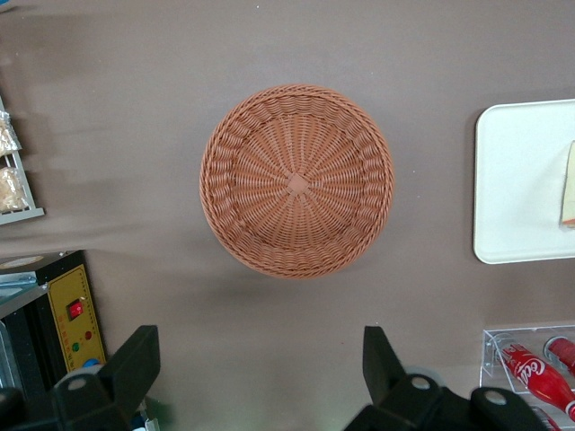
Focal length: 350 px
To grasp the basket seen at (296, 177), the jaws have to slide right.
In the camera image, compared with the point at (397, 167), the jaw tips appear lower.
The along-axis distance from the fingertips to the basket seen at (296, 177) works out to 419 mm.
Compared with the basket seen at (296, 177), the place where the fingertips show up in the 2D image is lower.
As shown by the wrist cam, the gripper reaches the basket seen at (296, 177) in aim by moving up.
